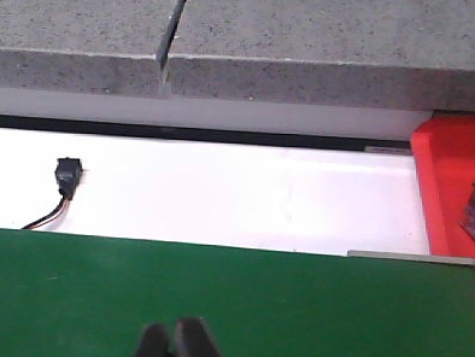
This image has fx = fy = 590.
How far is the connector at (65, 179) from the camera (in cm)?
51.4
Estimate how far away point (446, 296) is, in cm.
33.8
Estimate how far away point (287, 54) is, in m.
0.464
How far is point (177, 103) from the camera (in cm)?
52.5
